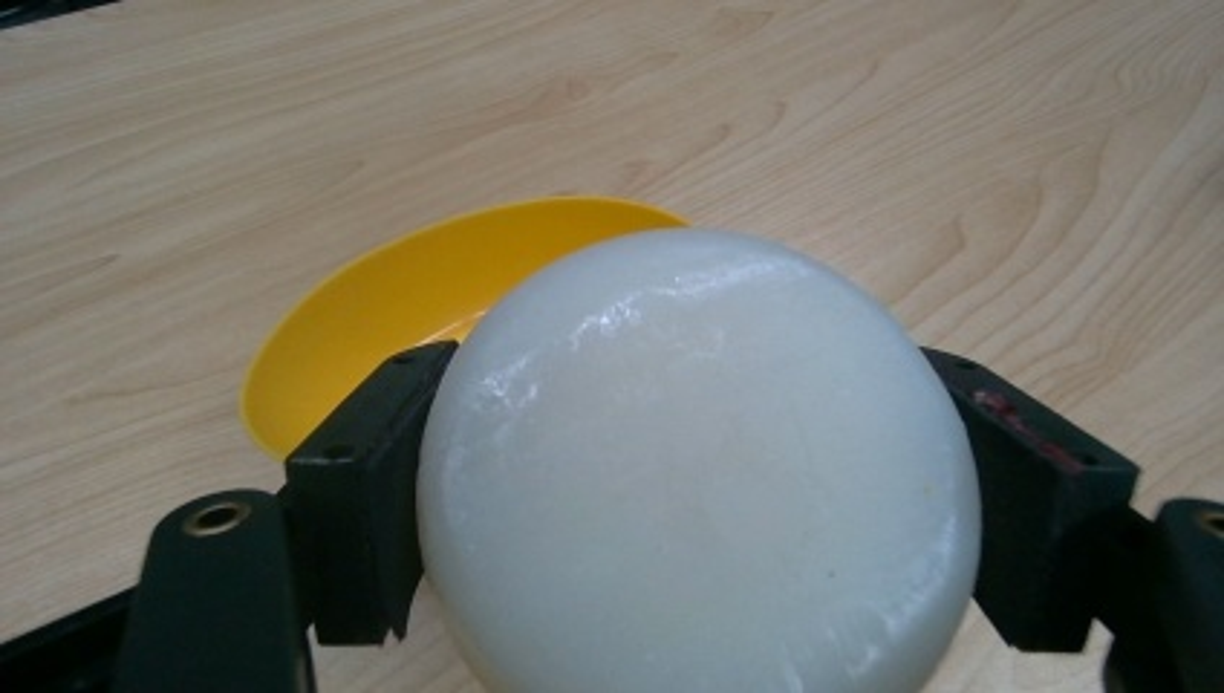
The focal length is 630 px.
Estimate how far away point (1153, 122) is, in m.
0.301
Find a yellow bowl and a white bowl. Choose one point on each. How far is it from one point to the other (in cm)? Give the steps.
Yellow bowl: pixel (396, 310), depth: about 18.1 cm
White bowl: pixel (700, 469), depth: about 6.8 cm
Difference in the image plane: about 7.6 cm
Depth difference = 18.1 - 6.8 = 11.3 cm
Distance = sqrt(difference in the image plane^2 + depth difference^2) = sqrt(7.6^2 + 11.3^2) = 13.6 cm
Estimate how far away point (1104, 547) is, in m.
0.066
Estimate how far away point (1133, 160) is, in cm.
28.5
